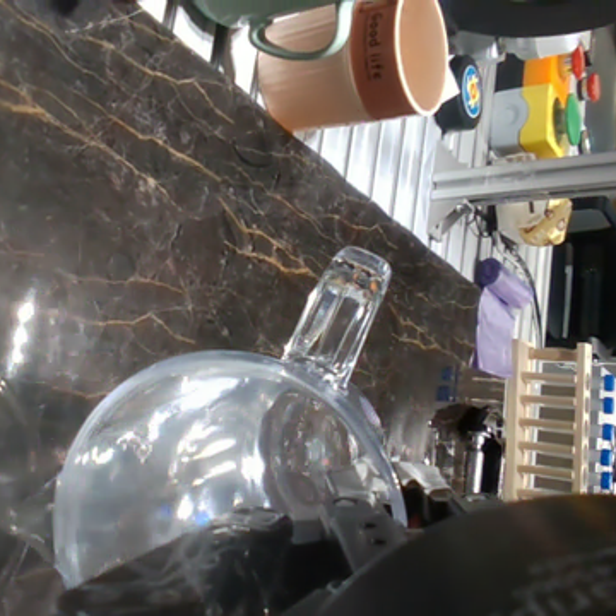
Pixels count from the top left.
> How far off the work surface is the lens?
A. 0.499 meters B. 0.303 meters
B
